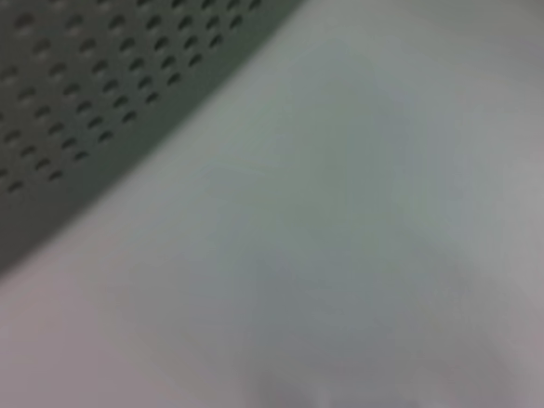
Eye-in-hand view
- Report the depth value at pixel 486,288.
- About 209 mm.
- Please tell me the depth of pixel 528,108 as seen from the camera.
- About 233 mm.
- In this picture, how far from the camera is pixel 184,180?
- About 225 mm.
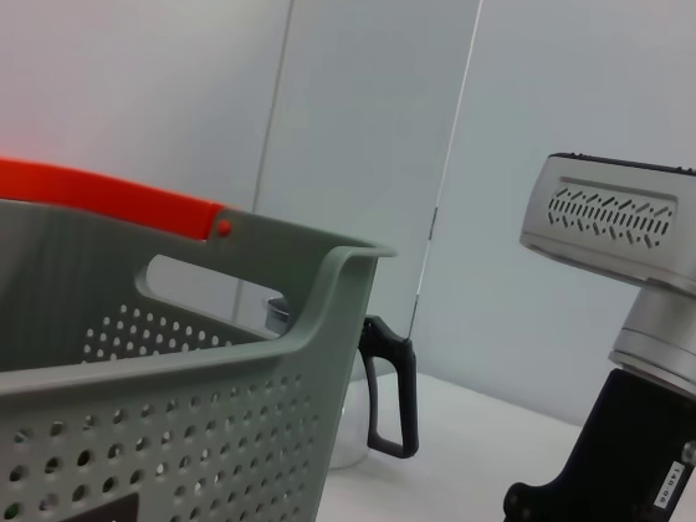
- Report the depth value at pixel 154,487.
- About 237 mm.
- Please tell me the depth of pixel 178,30 as seen from the camera.
- About 530 mm.
- In this picture, how far from the camera is pixel 206,88?
- About 565 mm.
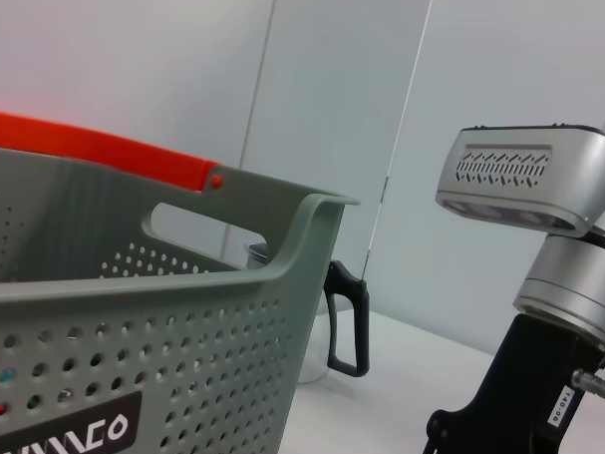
- Report the depth value at pixel 354,38.
- About 750 mm.
- Please tell me the depth of pixel 337,54 as seen from the camera.
- About 728 mm.
- In this picture, how far from the camera is pixel 85,258?
- About 452 mm.
